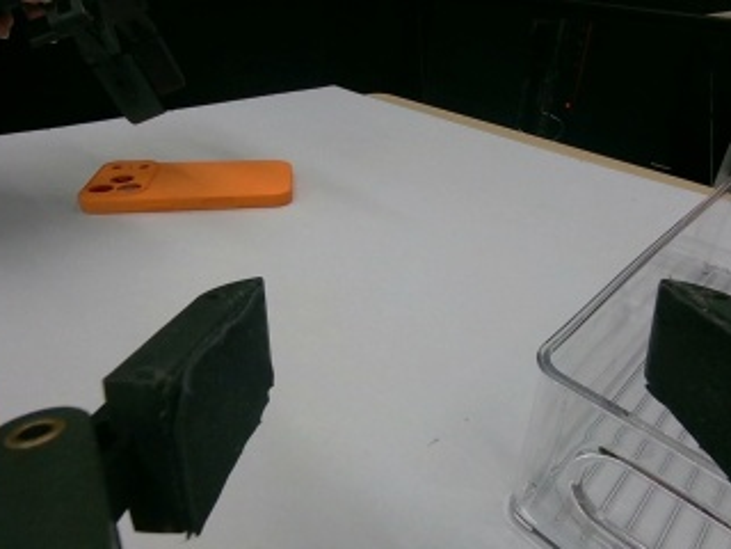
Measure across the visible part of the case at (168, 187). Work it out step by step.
True size: about 15.3 cm
Opposite edges: (83, 187), (293, 187)
Size in pixels = 293 - 83 = 210 px
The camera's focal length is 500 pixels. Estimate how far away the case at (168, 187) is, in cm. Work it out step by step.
Depth = focal length * true size / size in pixels = 500 * 15.3 / 210 = 36.4 cm
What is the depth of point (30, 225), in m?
0.34
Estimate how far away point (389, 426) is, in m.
0.21
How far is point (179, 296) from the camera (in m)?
0.28
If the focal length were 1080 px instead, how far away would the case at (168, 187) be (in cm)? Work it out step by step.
Depth = focal length * true size / size in pixels = 1080 * 15.3 / 210 = 78.7 cm
